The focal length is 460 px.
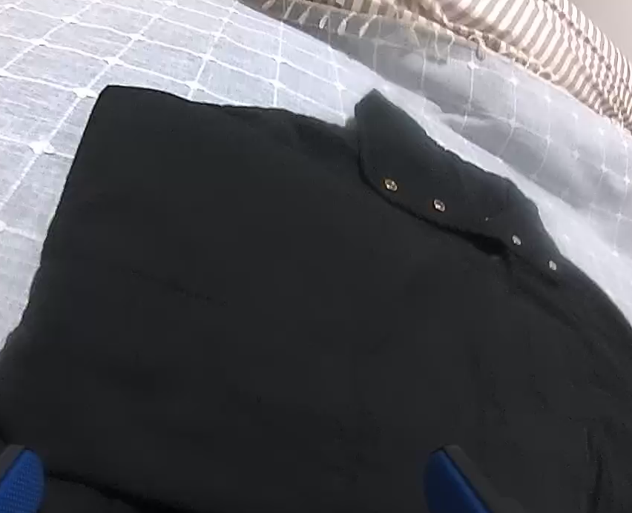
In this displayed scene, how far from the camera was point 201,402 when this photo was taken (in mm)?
149

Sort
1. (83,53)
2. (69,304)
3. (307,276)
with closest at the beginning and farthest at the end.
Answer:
(69,304)
(307,276)
(83,53)

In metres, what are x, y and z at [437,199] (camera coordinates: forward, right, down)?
(0.360, 0.098, -0.048)

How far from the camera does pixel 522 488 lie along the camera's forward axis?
0.693 feet

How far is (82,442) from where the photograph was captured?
0.12 metres

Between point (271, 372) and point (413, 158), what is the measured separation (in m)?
0.26

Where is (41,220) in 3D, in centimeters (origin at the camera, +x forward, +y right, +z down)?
(19.4, -13.2, -2.2)

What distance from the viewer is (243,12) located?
1.794 ft

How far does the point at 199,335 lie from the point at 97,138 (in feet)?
0.41

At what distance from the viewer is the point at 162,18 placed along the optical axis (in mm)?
434

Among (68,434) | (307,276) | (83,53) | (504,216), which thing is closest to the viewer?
(68,434)

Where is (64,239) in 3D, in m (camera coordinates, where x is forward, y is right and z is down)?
(0.168, -0.102, -0.010)

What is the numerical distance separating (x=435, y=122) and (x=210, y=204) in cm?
45.6

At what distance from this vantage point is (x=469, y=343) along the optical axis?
0.26m

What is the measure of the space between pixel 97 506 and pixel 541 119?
27.28 inches

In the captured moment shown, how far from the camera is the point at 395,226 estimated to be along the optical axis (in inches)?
11.91

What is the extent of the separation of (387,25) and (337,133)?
1.031ft

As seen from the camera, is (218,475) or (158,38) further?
(158,38)

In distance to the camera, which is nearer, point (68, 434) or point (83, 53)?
point (68, 434)

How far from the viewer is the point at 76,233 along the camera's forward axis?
0.17 metres

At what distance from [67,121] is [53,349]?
0.18 m

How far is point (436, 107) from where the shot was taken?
59.8cm

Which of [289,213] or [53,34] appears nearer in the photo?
[289,213]
